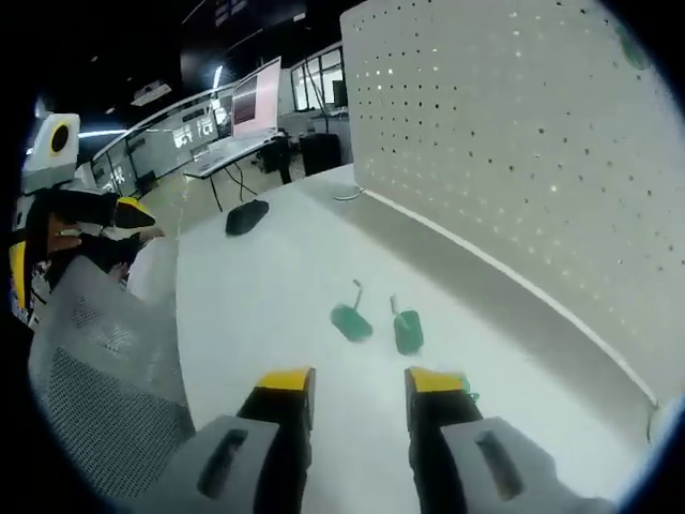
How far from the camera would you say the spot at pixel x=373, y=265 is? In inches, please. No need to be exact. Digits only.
11

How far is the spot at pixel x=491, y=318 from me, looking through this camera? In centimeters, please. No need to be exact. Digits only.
20

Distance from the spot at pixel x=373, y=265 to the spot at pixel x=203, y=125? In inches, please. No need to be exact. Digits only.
237

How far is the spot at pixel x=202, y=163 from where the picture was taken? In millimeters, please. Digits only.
500

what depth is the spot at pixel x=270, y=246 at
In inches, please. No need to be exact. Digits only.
13

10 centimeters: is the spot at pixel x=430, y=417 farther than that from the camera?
No

